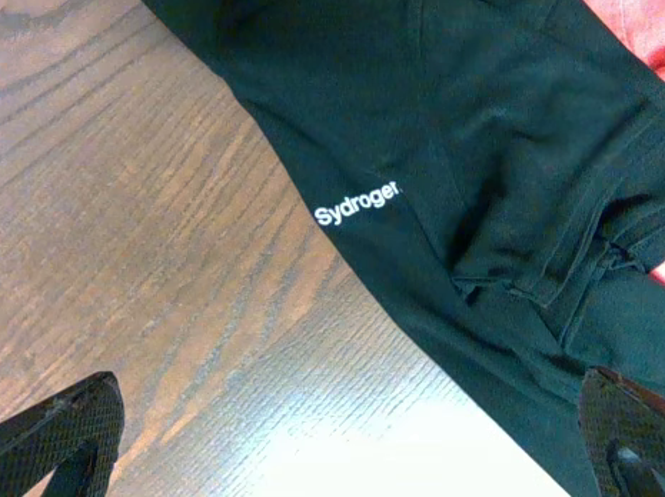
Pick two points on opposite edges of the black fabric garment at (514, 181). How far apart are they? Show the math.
True span ~ 22.3 cm
Opposite edges: (388, 311), (636, 58)
Span in pixels = sqrt((636 - 388)**2 + (311 - 58)**2) = 354 px
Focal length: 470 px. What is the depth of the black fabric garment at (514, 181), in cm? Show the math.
Distance from the camera = focal length * true span / span in pixels = 470 * 22.3 / 354 = 29.6 cm
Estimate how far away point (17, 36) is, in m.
0.306
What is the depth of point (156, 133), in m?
0.308
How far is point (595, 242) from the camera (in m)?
0.295
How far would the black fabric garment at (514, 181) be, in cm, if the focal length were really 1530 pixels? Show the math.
Distance from the camera = focal length * true span / span in pixels = 1530 * 22.3 / 354 = 96.4 cm
